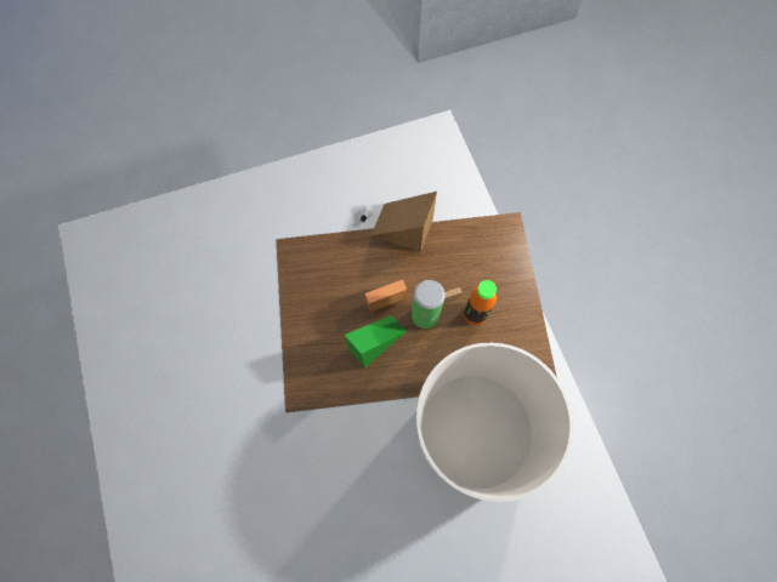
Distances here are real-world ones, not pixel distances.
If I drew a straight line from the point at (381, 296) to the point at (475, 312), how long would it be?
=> Approximately 17.6 cm.
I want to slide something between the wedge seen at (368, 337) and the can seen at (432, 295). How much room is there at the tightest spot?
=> Approximately 2.1 cm.
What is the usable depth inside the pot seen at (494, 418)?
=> Approximately 18.9 cm.
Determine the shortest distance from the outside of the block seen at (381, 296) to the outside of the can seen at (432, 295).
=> Approximately 2.5 cm.
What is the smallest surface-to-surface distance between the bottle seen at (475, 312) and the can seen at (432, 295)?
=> Approximately 4.8 cm.
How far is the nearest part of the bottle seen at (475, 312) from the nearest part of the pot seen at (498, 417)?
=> Approximately 8.8 cm.
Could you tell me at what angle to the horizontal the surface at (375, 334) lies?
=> Approximately 48°.
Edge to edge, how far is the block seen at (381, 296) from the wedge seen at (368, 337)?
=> Approximately 2.2 cm.
